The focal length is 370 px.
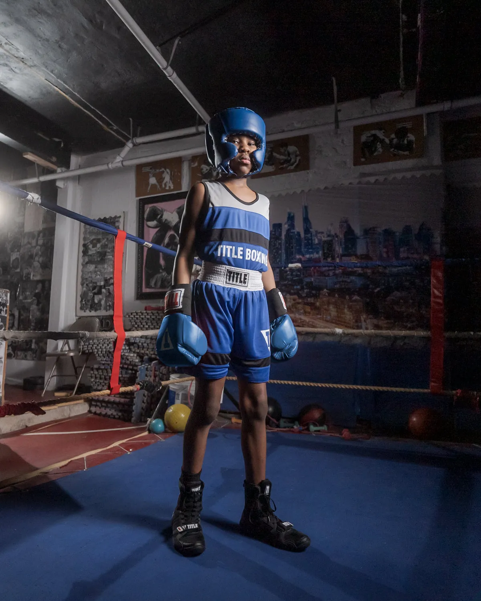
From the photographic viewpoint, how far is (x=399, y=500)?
167 cm

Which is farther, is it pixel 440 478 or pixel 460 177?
pixel 460 177

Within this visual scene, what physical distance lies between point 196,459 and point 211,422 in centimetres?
14

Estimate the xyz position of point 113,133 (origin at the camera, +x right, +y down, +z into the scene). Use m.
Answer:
(-1.71, -2.25, 4.98)

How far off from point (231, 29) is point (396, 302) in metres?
2.89

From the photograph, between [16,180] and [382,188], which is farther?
[16,180]

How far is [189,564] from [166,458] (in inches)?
46.4

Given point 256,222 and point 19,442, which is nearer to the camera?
point 256,222

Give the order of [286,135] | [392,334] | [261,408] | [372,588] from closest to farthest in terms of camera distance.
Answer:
[372,588] < [261,408] < [392,334] < [286,135]

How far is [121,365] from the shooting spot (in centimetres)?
417

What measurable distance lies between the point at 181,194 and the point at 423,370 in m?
3.49

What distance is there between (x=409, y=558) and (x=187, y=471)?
2.56 feet

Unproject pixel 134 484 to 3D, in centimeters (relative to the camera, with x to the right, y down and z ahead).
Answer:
(-52, 91, 183)

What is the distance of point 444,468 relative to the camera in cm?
212

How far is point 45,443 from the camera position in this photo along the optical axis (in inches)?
110

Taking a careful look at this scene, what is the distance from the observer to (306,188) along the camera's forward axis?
4.12 metres

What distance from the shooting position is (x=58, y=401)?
5.67 ft

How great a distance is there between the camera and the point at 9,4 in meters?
3.14

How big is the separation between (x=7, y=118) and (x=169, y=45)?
8.45 ft

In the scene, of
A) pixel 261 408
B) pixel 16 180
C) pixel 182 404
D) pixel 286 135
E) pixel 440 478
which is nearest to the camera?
pixel 261 408

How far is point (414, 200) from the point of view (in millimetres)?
3582

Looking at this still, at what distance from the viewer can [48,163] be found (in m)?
5.33

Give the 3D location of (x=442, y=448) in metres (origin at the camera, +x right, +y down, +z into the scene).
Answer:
(1.41, 1.03, 2.58)
